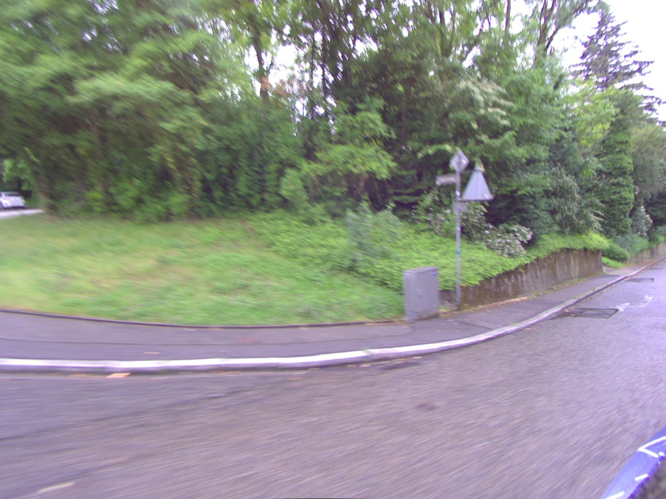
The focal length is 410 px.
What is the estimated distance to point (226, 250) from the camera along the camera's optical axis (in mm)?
9746

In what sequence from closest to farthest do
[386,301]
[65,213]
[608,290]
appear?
[386,301]
[65,213]
[608,290]

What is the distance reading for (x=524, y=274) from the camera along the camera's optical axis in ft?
43.5

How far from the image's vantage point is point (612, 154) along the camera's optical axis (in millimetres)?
34108

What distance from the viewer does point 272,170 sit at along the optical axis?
37.6 feet

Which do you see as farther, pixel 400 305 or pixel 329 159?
pixel 329 159

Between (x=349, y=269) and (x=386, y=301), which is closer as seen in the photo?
(x=386, y=301)

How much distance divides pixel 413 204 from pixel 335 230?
519 centimetres

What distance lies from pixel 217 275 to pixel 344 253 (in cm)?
308

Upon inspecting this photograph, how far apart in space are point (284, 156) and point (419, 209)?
4.56 metres

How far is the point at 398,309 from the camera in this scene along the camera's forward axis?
890cm

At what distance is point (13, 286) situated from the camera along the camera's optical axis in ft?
22.4

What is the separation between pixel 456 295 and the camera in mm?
10075

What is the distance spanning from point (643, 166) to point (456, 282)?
39.1m

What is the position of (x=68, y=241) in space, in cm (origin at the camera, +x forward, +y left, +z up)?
(940, 614, 18)

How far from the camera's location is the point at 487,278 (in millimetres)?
11263

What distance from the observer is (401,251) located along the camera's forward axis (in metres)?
11.1

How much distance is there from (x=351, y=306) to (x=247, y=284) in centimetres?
214

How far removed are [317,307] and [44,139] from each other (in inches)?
339

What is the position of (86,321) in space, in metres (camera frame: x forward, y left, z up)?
(6.25, 3.79, -1.06)

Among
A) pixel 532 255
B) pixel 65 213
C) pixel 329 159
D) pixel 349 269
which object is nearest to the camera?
pixel 349 269

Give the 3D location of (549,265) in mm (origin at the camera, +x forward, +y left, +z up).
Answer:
(15261, -7853, -572)

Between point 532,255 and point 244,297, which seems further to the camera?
point 532,255
